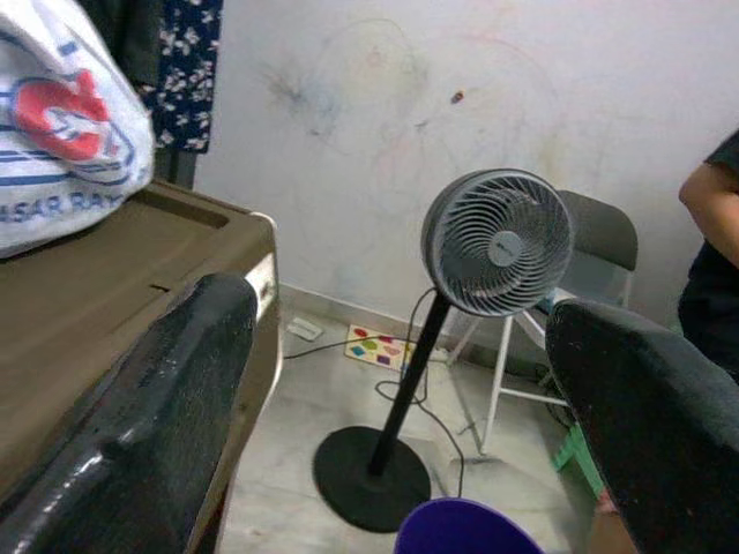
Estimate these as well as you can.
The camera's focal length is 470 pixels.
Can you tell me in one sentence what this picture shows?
Between two dark gripper fingers, a black fan on a round base stands on a pale floor in front of a marked white wall, with a brown box-like piece holding a white printed bag on the left, and a folding chair and part of a person on the right.
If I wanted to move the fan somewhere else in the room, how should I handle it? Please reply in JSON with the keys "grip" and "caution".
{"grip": "hold it by the pole and keep it upright", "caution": "switch it off and unplug it first, and mind the loose cable on the floor"}
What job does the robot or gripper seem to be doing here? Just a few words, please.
Unclear; nothing is being gripped
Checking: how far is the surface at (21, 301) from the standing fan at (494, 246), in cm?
68
